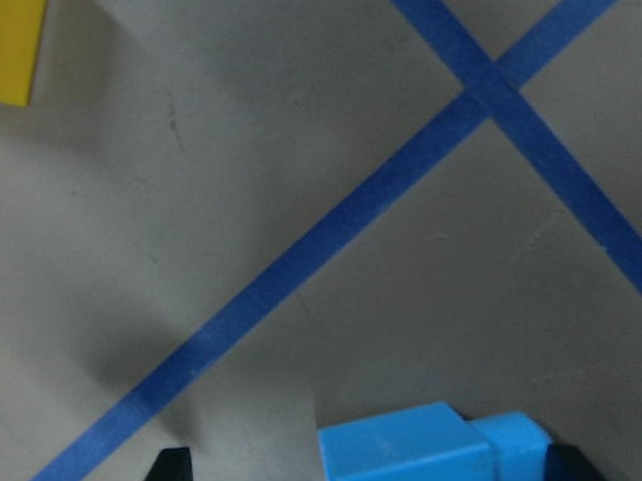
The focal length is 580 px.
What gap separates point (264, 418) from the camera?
0.540 feet

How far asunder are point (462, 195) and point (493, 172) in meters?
0.01

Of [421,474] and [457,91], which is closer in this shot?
[421,474]

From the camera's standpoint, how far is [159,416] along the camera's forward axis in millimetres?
165

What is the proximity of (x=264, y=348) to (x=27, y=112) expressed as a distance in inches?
3.59

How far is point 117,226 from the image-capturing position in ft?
0.53

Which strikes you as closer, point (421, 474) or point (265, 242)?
point (421, 474)

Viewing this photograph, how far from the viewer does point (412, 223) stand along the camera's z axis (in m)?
0.16

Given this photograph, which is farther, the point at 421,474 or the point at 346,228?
the point at 346,228

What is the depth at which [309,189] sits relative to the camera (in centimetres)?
15.9

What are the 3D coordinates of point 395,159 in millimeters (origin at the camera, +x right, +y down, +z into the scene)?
(20, -22, 158)

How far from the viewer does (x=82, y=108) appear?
6.19 inches

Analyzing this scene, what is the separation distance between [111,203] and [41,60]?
0.04 metres

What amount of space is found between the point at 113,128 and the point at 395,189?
78mm

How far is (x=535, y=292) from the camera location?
0.16m

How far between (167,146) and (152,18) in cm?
3.4

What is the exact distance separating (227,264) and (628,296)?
0.369ft

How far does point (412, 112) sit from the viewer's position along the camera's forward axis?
0.513ft

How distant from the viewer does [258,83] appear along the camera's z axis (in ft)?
0.51

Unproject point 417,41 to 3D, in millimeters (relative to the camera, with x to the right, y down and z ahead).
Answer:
(26, -53, 155)

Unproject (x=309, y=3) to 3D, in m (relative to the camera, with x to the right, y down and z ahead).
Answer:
(-0.003, -0.063, 0.154)
